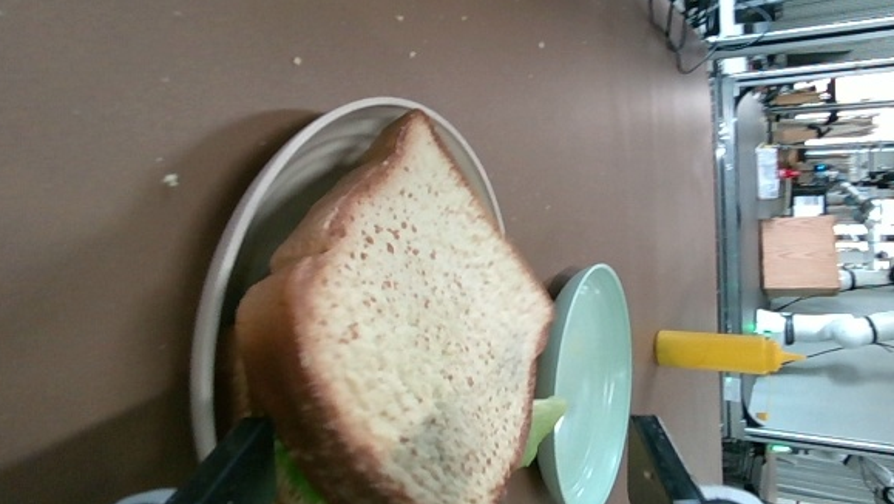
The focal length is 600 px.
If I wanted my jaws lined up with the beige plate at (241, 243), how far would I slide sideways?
left 0.075 metres
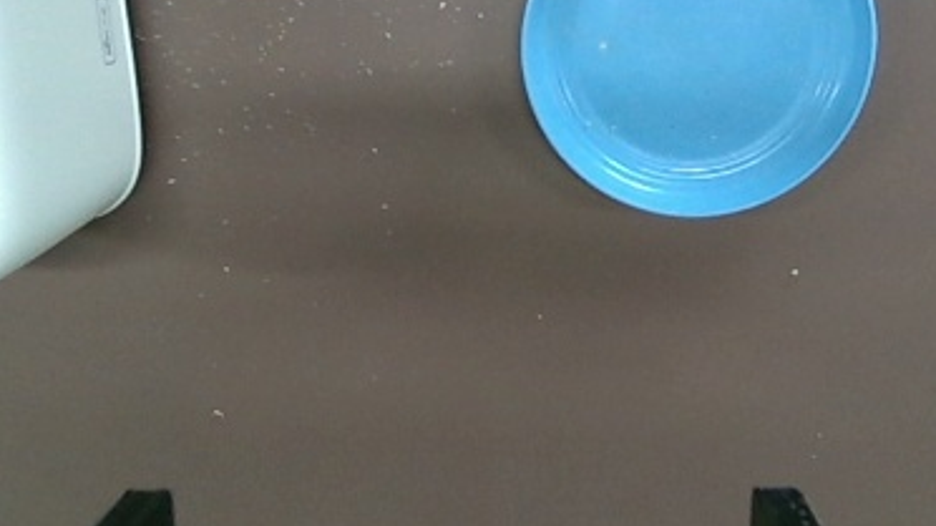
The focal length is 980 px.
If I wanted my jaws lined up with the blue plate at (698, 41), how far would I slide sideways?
right 0.108 metres
